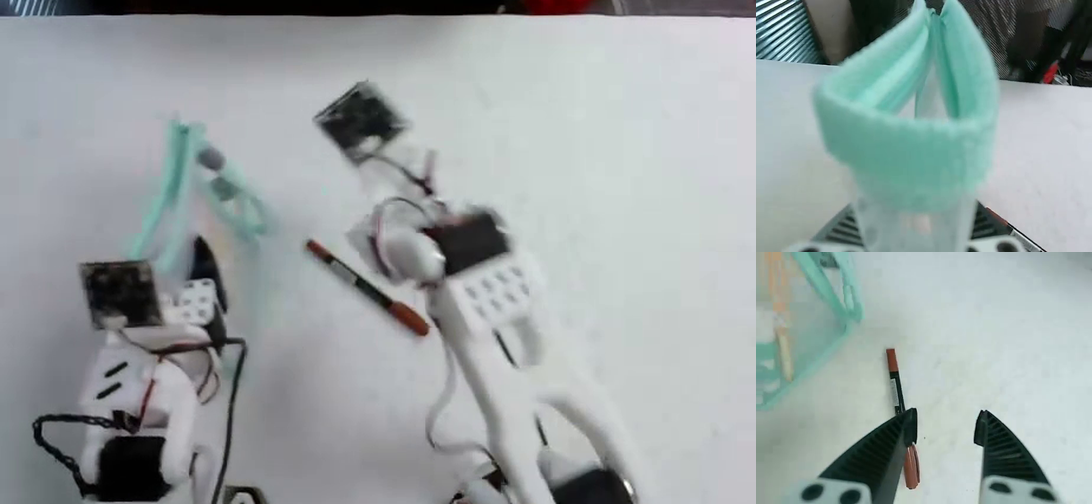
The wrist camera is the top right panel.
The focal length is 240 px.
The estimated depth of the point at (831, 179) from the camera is 11.0 inches.
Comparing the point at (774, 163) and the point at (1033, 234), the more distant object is the point at (774, 163).
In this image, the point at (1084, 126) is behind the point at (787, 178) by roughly 4.8 inches.
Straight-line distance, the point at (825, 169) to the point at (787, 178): 1.6 inches.
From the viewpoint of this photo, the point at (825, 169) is 11.3 inches away.
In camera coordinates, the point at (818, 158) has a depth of 11.8 inches.
